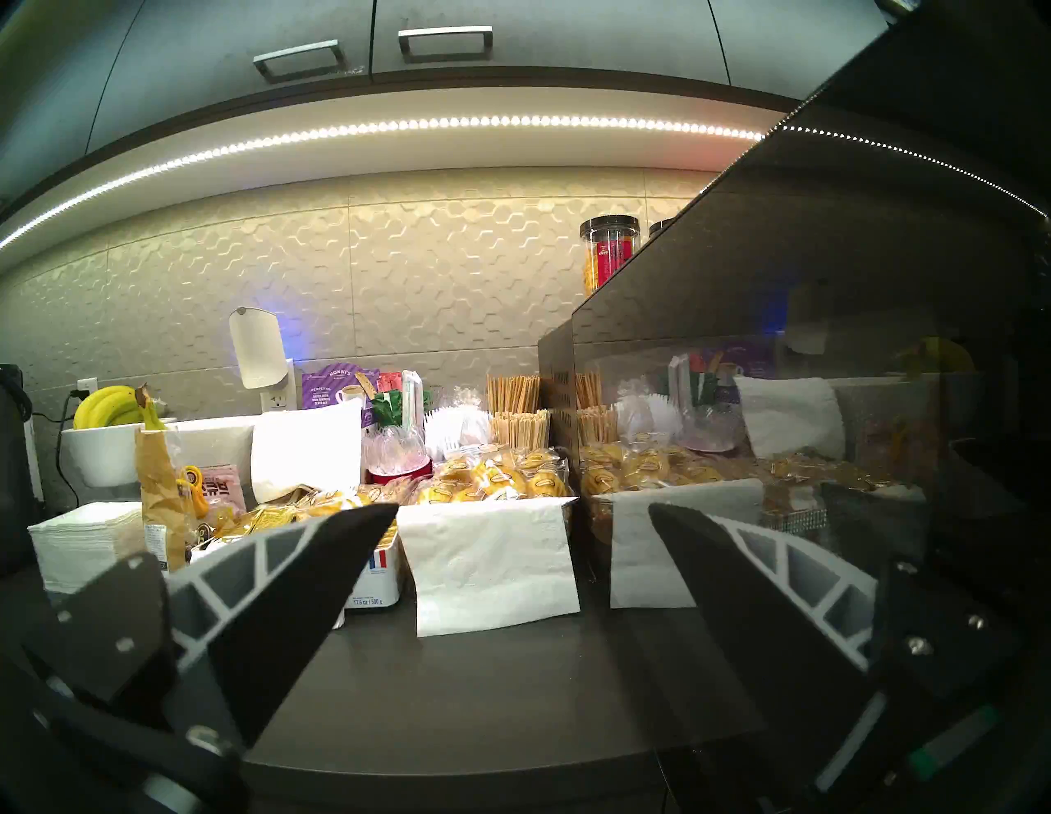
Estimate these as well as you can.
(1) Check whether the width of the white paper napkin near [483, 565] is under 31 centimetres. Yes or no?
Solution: yes
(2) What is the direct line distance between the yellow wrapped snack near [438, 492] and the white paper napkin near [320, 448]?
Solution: about 22.5 centimetres
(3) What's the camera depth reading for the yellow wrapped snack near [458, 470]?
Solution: about 50.9 centimetres
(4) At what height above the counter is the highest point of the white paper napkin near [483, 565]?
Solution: about 10.7 centimetres
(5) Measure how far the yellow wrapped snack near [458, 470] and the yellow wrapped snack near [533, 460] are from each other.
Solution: about 10.3 centimetres
